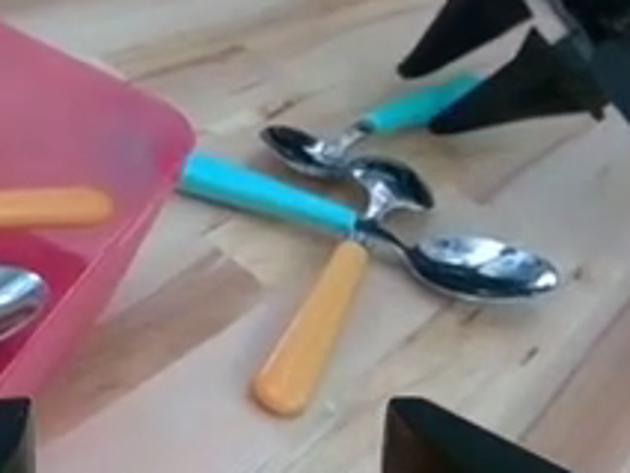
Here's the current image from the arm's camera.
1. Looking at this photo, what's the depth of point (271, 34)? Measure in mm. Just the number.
539
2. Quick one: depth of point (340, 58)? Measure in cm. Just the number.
54.7
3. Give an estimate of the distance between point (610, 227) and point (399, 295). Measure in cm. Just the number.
16.2
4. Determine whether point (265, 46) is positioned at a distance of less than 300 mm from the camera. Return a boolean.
False
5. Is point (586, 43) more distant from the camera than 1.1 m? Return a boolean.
False
